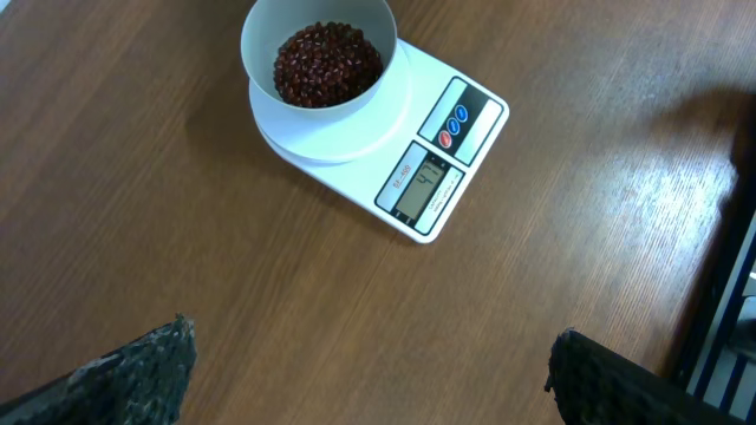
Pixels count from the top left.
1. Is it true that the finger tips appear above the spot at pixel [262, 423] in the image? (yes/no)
Yes.
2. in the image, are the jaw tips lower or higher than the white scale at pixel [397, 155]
Lower.
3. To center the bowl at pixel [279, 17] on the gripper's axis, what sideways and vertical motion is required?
0.083 meters left, 0.079 meters up.
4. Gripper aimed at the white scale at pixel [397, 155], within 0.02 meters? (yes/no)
No.
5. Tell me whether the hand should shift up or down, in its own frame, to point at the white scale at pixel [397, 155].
Down.
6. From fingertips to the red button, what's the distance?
About 0.275 meters.
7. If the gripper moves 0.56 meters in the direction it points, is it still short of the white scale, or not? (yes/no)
No.
